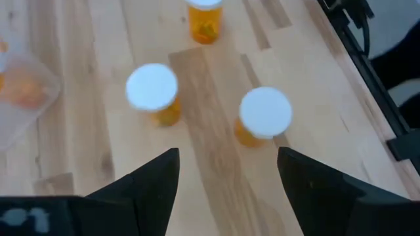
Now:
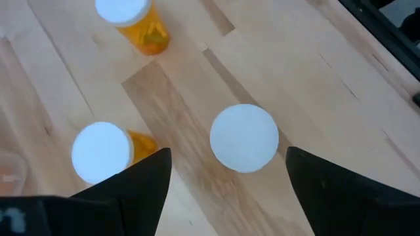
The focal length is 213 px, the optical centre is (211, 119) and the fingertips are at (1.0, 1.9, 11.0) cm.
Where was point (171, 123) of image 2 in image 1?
[198, 99]
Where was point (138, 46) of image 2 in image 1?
[193, 31]
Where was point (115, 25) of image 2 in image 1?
[189, 4]
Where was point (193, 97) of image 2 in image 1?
[223, 85]
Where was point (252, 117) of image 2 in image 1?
[275, 100]
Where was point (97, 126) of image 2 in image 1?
[152, 67]
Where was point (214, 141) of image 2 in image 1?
[244, 109]
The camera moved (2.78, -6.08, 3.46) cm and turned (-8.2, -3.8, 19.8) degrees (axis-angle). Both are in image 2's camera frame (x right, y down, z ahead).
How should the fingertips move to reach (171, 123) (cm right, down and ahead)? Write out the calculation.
Match in image 1: (198, 99)
Lens distortion: small
With the camera's turn undone = (198, 99) rotated by (8.2, 3.8, -19.8) degrees = (200, 72)
Shift in y = 72 - 123 = -51 px
Pixels from centre = 72 - 119 = -47 px
Depth = (focal length × move down - pixels from centre × move ahead) / shift = (213 × (-6.08) - (-47) × 3.46) / (-51) = (-1295.04 - (-162.62)) / (-51) = -1132.42 / (-51) = 22.2 cm
Right of the camera = (x - centre x) × depth / focal length = (171 - 211) × 22.2 / 213 = -4.2 cm
Down from the camera = (y - centre y) × depth / focal length = (123 - 119) × 22.2 / 213 = 0.4 cm
From the fingertips = (right, down, depth) - fingertips = (-4.2, 0.4, 22.2) - (1.0, 1.9, 11.0) = (-5.2, -1.5, 11.2) cm
Would the fingertips close on that exact spot? no
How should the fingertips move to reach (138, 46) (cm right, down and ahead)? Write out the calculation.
Match in image 1: (193, 31)
Lens distortion: small
With the camera's turn undone = (193, 31) rotated by (8.2, 3.8, -19.8) degrees = (170, 4)
Shift in y = 4 - 46 = -42 px
Pixels from centre = 4 - 119 = -115 px
Depth = (focal length × move down - pixels from centre × move ahead) / shift = (213 × (-6.08) - (-115) × 3.46) / (-42) = (-1295.04 - (-397.9)) / (-42) = -897.14 / (-42) = 21.4 cm
Right of the camera = (x - centre x) × depth / focal length = (138 - 211) × 21.4 / 213 = -7.3 cm
Down from the camera = (y - centre y) × depth / focal length = (46 - 119) × 21.4 / 213 = -7.3 cm
From the fingertips = (right, down, depth) - fingertips = (-7.3, -7.3, 21.4) - (1.0, 1.9, 11.0) = (-8.3, -9.2, 10.4) cm
Would the fingertips close on that exact spot? no
